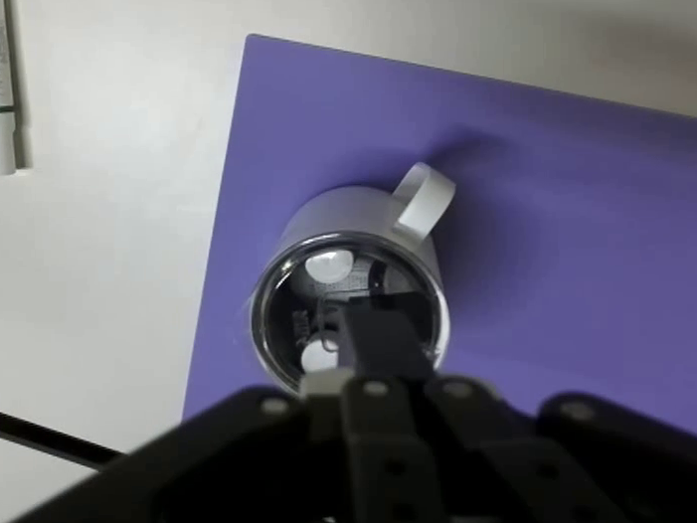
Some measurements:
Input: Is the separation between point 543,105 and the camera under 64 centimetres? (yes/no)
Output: Yes.
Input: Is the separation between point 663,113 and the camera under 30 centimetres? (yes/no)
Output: No.
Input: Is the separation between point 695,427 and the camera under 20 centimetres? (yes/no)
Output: No.
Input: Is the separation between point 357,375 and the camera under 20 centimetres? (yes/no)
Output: Yes.
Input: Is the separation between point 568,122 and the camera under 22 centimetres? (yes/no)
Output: No.
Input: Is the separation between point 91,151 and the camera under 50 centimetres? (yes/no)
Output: Yes.
